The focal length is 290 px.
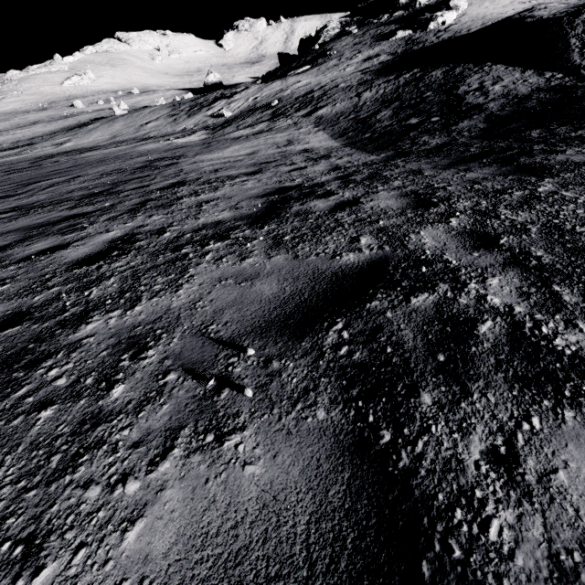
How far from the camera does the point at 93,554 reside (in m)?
0.97

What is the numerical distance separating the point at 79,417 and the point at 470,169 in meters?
6.37

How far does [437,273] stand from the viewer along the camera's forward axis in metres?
2.21

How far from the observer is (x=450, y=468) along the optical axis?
105 cm

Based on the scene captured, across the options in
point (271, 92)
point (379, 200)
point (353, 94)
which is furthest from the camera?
point (271, 92)

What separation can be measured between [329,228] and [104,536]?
3.04 meters

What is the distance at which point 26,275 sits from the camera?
10.7 feet

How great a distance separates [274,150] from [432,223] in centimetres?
1029

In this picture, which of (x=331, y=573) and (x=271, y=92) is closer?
(x=331, y=573)

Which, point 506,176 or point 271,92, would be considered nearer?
point 506,176

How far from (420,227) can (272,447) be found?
8.76 feet

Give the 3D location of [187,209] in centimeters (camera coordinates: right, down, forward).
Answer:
(-182, -144, 509)

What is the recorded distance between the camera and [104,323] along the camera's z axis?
86.9 inches

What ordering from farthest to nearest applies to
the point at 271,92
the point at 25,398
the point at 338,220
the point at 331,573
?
the point at 271,92 → the point at 338,220 → the point at 25,398 → the point at 331,573

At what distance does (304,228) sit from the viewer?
3533 mm

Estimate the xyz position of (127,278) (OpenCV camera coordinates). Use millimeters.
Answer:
(-1619, -139, 2871)

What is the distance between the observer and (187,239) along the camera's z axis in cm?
374

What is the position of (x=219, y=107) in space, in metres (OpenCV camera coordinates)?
(-6.72, -17.11, 27.03)

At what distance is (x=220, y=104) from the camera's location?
1094 inches

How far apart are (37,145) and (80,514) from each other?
4016 centimetres

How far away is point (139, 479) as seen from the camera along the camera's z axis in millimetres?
1162

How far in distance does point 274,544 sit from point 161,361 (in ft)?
3.82

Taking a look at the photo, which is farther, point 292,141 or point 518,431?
point 292,141
